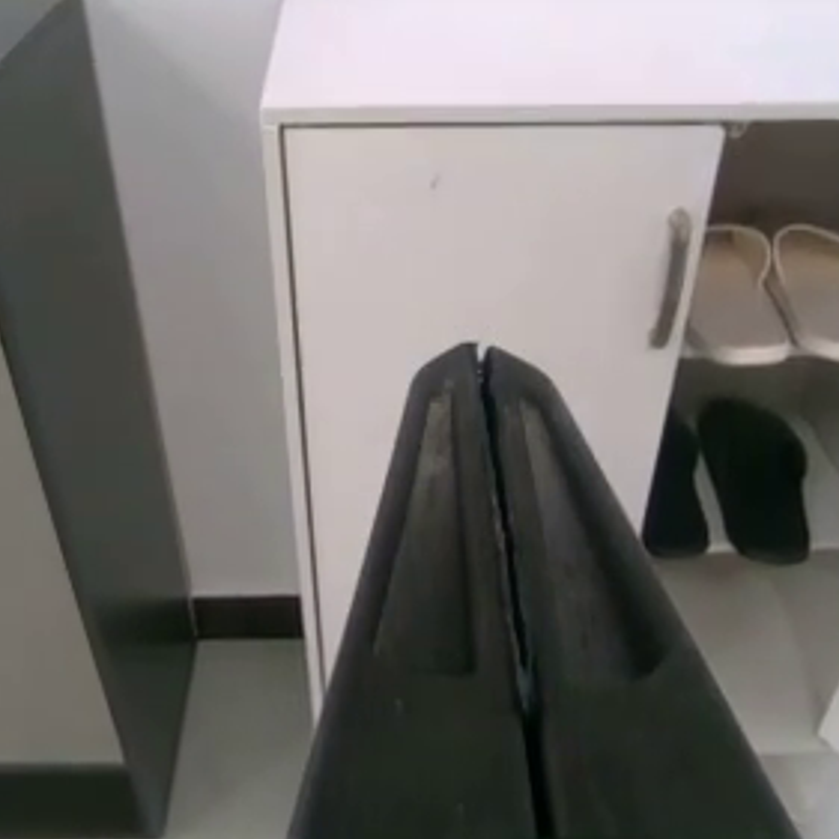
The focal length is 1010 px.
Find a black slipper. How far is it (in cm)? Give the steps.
Location: (753, 449)
Opposite edges: (713, 484), (800, 480)
Size in pixels = √((800 - 713)² + (484 - 480)²) = 87 px
Real size ≈ 7.5 cm
Distance = focal length · real size / size in pixels = 1010 · 7.5 / 87 = 87.1 cm
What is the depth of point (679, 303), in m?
0.604
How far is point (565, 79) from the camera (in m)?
0.572
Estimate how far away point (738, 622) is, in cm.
104.3
